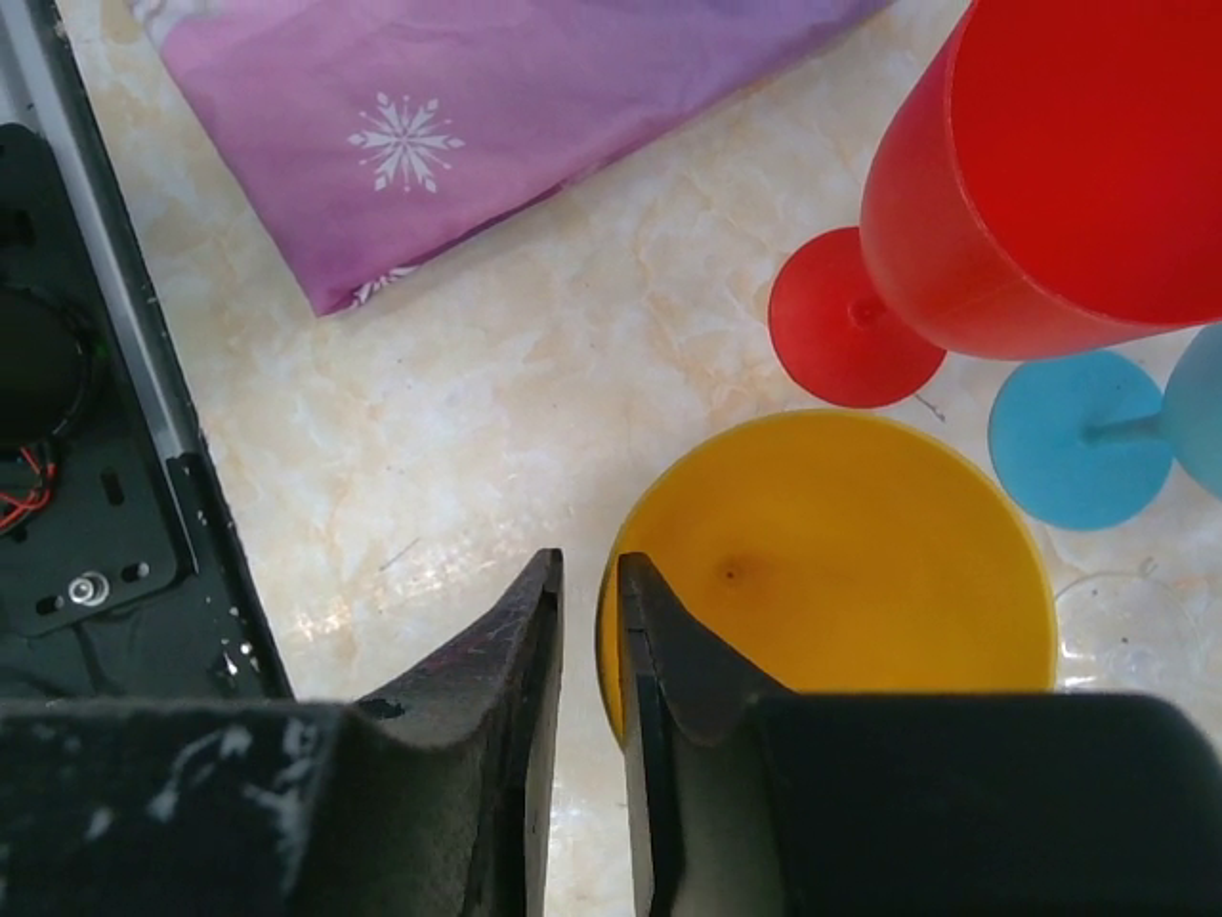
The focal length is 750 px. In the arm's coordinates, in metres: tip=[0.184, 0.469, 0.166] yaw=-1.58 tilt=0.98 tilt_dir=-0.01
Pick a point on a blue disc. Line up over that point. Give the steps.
Blue disc: pixel (1079, 482)
Going straight down, the gripper lands at: (593, 555)
Error right in the picture ≈ 0.194 m
Error up in the picture ≈ 0.031 m
Picture right, in the arm's axes = (cos(yaw), sin(yaw)) = (cos(-1.58), sin(-1.58)) = (-0.009, -1.000)
Picture up, in the arm's axes = (-sin(yaw), cos(yaw)) = (1.000, -0.009)
Move = error right * picture right + error up * picture up = 0.194 * (-0.009, -1.000) + 0.031 * (1.000, -0.009) = (0.029, -0.194) m
Target = tip + move = (0.184, 0.469) + (0.029, -0.194) = (0.213, 0.275) m
Length of the move = sqrt(0.029^2 + (-0.194)^2) = 0.196 m
Lined up already (within 0.02 m)? 0.196 >= 0.02, so no
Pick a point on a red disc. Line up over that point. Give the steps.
Red disc: pixel (842, 344)
Going straight down, the gripper lands at: (593, 555)
Error right in the picture ≈ 0.098 m
Error up in the picture ≈ 0.084 m
Picture right, in the arm's axes = (cos(yaw), sin(yaw)) = (cos(-1.58), sin(-1.58)) = (-0.009, -1.000)
Picture up, in the arm's axes = (-sin(yaw), cos(yaw)) = (1.000, -0.009)
Move = error right * picture right + error up * picture up = 0.098 * (-0.009, -1.000) + 0.084 * (1.000, -0.009) = (0.083, -0.099) m
Target = tip + move = (0.184, 0.469) + (0.083, -0.099) = (0.267, 0.370) m
Length of the move = sqrt(0.083^2 + (-0.099)^2) = 0.129 m
Lined up already (within 0.02 m)? 0.129 >= 0.02, so no
